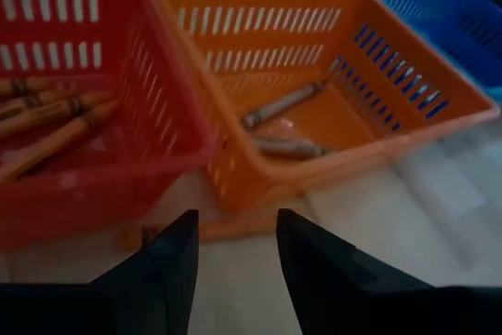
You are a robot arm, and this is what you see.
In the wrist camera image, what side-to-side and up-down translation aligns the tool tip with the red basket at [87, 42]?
left 2.8 inches; up 2.4 inches
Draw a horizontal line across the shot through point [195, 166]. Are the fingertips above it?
no
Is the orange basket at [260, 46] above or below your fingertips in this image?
above
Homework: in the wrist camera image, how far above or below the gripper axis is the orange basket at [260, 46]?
up 2.4 inches
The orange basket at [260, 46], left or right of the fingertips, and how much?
right 0.8 inches
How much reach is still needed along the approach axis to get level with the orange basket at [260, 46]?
roughly 4.2 inches
